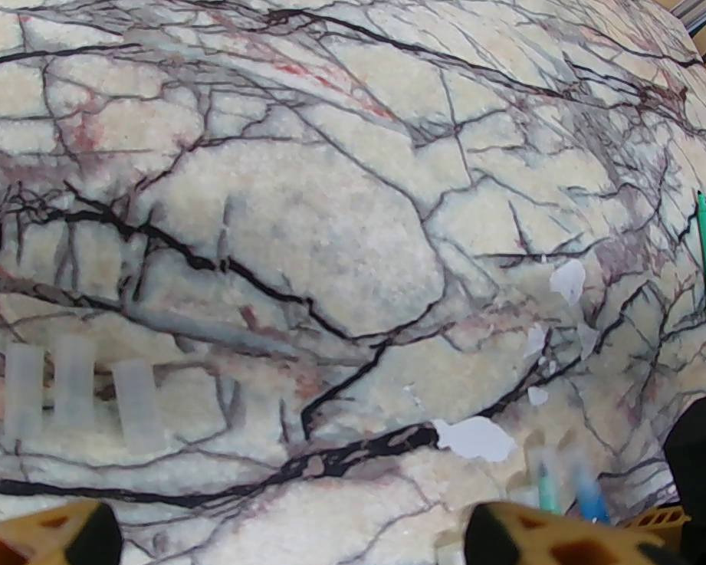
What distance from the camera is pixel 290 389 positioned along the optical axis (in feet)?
0.67

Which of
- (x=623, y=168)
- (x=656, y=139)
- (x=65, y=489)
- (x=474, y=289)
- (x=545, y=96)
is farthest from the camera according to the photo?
(x=656, y=139)

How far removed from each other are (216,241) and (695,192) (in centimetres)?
44.7

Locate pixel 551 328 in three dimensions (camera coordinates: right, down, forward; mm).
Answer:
(112, 26, 271)

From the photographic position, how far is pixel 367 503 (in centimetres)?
20.6

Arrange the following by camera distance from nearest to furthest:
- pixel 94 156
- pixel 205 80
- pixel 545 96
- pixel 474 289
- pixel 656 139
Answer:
pixel 94 156 → pixel 205 80 → pixel 474 289 → pixel 545 96 → pixel 656 139

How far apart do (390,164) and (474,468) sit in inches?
6.11

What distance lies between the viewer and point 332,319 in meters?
0.22

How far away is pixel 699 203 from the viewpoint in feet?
1.28

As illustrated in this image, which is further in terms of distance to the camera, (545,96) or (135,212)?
(545,96)

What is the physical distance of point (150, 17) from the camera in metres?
0.22

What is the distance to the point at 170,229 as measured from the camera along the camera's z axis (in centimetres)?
20.0

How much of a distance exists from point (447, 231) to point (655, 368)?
0.646 ft

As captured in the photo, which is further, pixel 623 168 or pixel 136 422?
pixel 623 168

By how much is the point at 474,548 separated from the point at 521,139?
26.7 centimetres

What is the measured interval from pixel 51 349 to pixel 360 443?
13.2cm

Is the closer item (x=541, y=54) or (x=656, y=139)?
(x=541, y=54)

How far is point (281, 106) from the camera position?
236 mm

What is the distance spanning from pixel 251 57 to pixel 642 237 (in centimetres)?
29.8

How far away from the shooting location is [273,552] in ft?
0.60

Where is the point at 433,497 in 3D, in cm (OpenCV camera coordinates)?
(3.9, 9.8, 21.9)

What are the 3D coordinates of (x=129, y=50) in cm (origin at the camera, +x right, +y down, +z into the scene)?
(-10.5, -11.3, 21.2)

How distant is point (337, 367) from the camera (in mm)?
215
